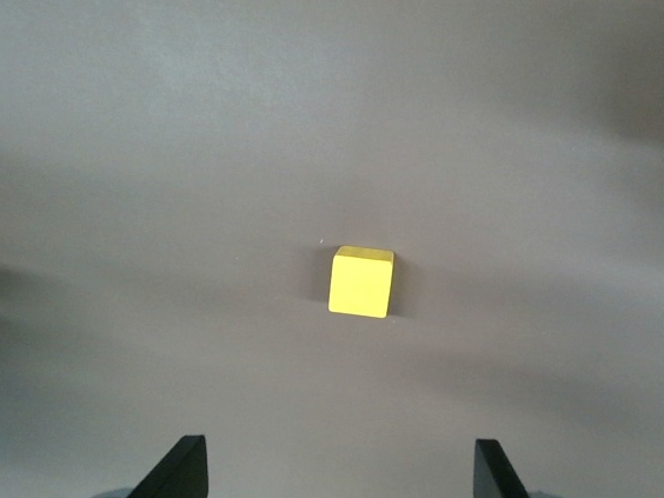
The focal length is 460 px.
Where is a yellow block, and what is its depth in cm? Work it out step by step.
Pixel: (360, 283)
Endpoints: (329, 277), (392, 285)
Apparent span = √((392 − 329)² + (285 − 277)²) = 64 px
True span ≈ 5.3 cm
Depth = focal length × true span / apparent span = 460 × 5.3 / 64 = 38.1 cm
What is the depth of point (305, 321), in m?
0.445
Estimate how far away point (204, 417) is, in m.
0.480
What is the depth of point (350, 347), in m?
0.449
